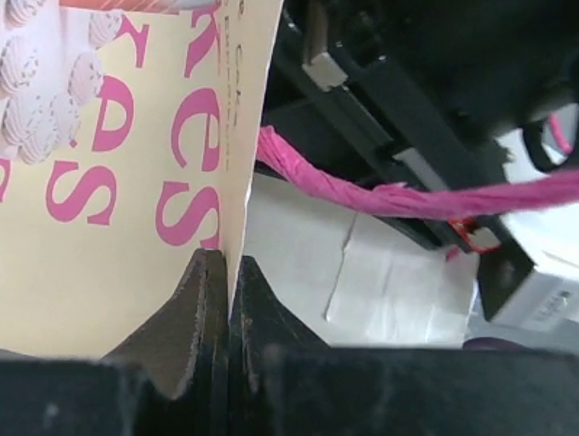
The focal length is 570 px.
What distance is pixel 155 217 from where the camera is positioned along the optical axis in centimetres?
15.4

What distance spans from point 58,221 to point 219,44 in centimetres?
7.1

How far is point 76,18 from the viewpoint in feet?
0.514

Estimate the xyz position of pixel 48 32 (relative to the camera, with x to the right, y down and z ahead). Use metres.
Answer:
(-0.068, -0.052, 0.154)

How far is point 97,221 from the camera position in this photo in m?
0.160

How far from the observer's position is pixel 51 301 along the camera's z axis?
167 millimetres

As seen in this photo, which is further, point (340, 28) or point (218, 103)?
point (218, 103)

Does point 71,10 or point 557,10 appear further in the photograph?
point 71,10

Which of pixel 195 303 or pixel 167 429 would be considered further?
pixel 195 303

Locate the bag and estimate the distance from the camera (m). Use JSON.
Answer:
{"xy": [35, 134], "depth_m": 0.158}

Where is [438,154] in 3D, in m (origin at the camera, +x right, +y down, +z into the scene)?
(0.039, -0.017, 0.152)

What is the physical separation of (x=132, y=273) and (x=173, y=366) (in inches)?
3.31

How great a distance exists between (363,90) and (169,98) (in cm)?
5.4

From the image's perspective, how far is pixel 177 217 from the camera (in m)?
0.151

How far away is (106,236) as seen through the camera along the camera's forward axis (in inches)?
6.26

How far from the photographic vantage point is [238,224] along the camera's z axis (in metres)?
0.126

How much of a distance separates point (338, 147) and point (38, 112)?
0.293 feet

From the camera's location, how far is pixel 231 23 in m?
0.139
